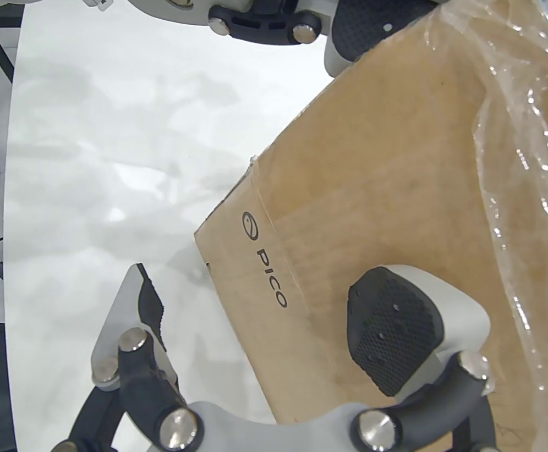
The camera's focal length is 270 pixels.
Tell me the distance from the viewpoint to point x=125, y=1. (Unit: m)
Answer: Roughly 0.342 metres.
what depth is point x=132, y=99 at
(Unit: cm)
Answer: It's 32.5 centimetres away.
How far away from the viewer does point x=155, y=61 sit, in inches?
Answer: It's roughly 13.5 inches from the lens.
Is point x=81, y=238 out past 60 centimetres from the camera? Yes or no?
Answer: No
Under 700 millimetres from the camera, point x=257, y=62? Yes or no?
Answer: Yes
